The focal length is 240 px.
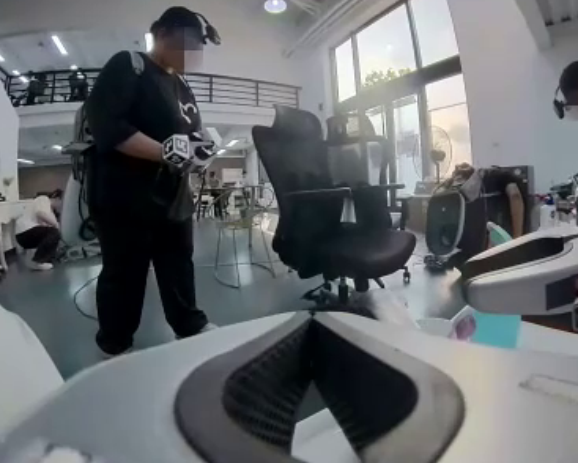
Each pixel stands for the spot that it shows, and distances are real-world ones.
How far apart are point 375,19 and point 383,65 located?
116.2cm

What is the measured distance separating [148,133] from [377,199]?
46.21 inches

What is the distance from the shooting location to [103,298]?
909mm

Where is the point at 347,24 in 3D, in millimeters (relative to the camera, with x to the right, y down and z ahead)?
(1267, -4629, 4046)

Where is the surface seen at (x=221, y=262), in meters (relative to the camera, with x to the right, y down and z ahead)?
(-0.680, 0.316, 2.380)

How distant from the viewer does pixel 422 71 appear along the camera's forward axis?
3173 millimetres

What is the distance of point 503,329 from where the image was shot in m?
0.279

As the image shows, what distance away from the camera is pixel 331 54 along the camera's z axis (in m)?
4.867

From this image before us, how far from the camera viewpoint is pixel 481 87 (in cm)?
228.4

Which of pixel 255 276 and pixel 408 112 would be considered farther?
pixel 408 112

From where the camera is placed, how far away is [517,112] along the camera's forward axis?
6.533 feet

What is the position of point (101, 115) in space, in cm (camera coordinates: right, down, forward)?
(-64.6, -36.9, 63.7)

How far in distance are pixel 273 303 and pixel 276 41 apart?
6535 millimetres

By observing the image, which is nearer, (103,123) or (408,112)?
(103,123)

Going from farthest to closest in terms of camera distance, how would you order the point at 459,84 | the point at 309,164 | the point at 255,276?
the point at 459,84
the point at 255,276
the point at 309,164

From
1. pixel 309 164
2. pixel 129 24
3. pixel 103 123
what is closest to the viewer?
pixel 103 123

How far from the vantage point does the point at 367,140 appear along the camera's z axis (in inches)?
48.99

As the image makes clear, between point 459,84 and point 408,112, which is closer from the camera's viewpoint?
point 459,84

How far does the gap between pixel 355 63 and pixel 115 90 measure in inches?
215.04

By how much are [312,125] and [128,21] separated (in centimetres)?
615.5

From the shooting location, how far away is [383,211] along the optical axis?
1.320m

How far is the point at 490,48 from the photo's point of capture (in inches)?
77.56

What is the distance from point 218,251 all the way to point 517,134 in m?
3.968
